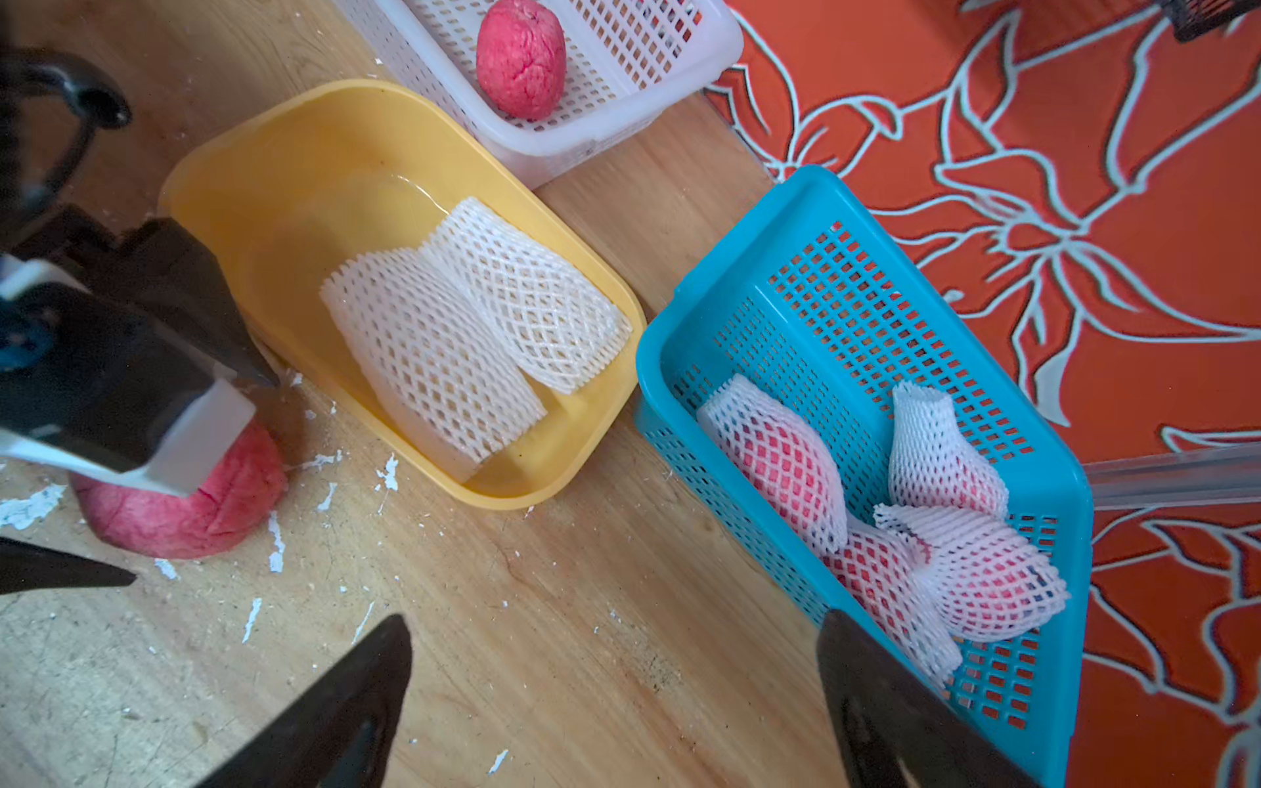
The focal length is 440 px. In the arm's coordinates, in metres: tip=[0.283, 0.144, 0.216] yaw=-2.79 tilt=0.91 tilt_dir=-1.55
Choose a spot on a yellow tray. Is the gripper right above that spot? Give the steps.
Yellow tray: pixel (335, 178)
Spot straight below the gripper: (491, 593)
Gap right in the image ~ -0.130 m
Gap up in the image ~ 0.238 m
Image right, in the arm's axes = (cos(yaw), sin(yaw)) = (cos(-2.79), sin(-2.79)) = (-0.939, -0.344)
Image up, in the arm's axes = (-sin(yaw), cos(yaw)) = (0.344, -0.939)
Move = gap right * image right + gap up * image up = -0.130 * (-0.939, -0.344) + 0.238 * (0.344, -0.939) = (0.204, -0.179) m
Target = tip + move = (0.283, 0.144) + (0.204, -0.179) = (0.487, -0.035) m
Length of the move = sqrt(0.204**2 + (-0.179)**2) = 0.271 m
Lined up (within 0.02 m)? 0.271 >= 0.02, so no
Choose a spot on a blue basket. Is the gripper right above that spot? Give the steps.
Blue basket: pixel (808, 307)
Spot straight below the gripper: (491, 593)
Gap right in the image ~ 0.261 m
Gap up in the image ~ 0.228 m
Image right, in the arm's axes = (cos(yaw), sin(yaw)) = (cos(-2.79), sin(-2.79)) = (-0.939, -0.344)
Image up, in the arm's axes = (-sin(yaw), cos(yaw)) = (0.344, -0.939)
Move = gap right * image right + gap up * image up = 0.261 * (-0.939, -0.344) + 0.228 * (0.344, -0.939) = (-0.167, -0.304) m
Target = tip + move = (0.283, 0.144) + (-0.167, -0.304) = (0.116, -0.160) m
Length of the move = sqrt((-0.167)**2 + (-0.304)**2) = 0.347 m
Lined up (within 0.02 m)? 0.347 >= 0.02, so no
